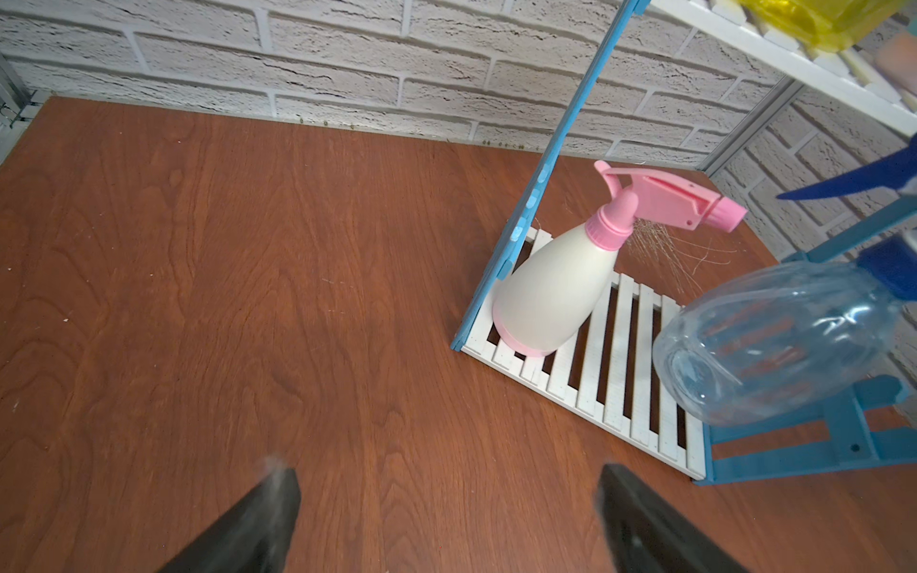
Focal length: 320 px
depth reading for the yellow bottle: 180 mm.
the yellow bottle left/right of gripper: Right.
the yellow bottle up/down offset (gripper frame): 133 mm up.
